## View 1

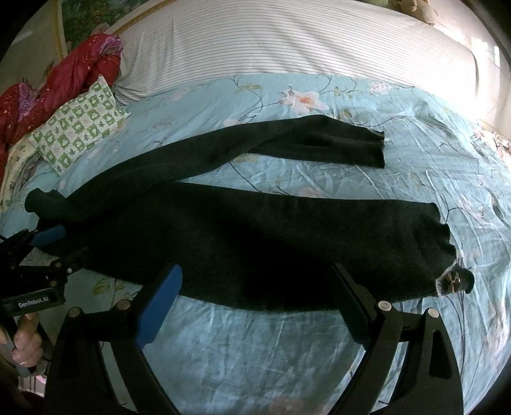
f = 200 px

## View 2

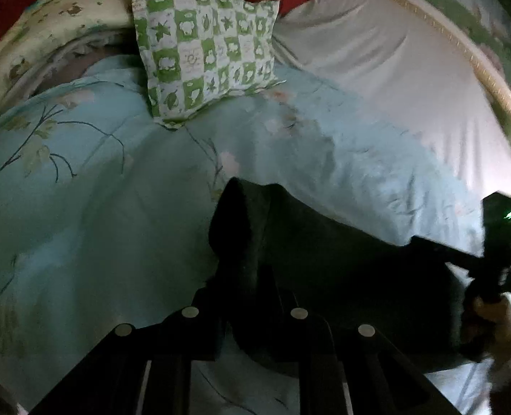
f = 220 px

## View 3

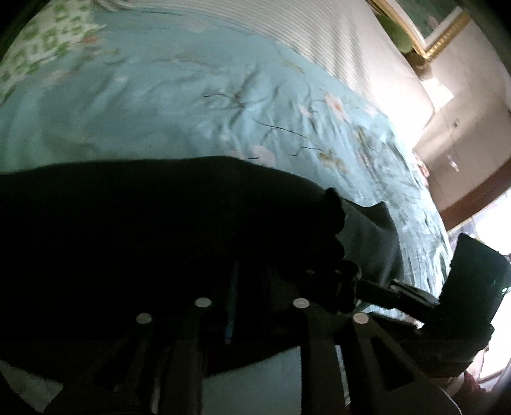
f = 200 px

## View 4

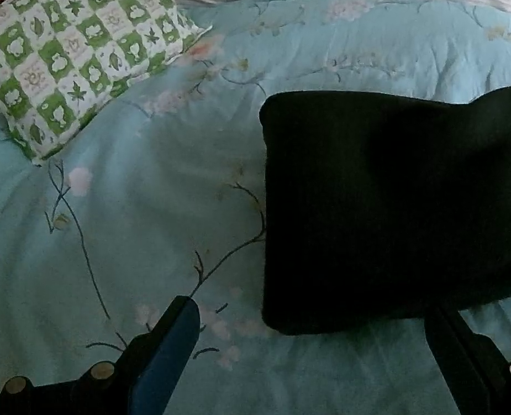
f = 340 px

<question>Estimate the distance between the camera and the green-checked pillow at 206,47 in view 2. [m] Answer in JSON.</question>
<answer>{"value_m": 0.240}</answer>
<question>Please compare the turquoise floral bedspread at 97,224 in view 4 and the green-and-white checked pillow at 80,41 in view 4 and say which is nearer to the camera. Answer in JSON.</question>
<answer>{"value": "turquoise floral bedspread"}</answer>
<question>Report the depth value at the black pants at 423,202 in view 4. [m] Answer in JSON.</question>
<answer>{"value_m": 0.147}</answer>
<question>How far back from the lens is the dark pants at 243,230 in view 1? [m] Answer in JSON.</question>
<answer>{"value_m": 0.181}</answer>
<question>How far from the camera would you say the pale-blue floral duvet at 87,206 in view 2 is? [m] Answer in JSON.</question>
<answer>{"value_m": 0.144}</answer>
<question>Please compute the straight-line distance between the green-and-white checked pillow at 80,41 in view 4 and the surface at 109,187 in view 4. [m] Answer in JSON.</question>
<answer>{"value_m": 0.229}</answer>
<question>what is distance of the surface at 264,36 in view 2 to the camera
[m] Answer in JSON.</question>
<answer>{"value_m": 0.346}</answer>
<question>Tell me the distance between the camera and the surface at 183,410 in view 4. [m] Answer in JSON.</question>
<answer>{"value_m": 0.141}</answer>
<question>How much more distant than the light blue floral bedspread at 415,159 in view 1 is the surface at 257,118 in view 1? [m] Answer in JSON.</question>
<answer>{"value_m": 0.142}</answer>
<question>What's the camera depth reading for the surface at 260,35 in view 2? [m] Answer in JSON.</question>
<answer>{"value_m": 0.332}</answer>
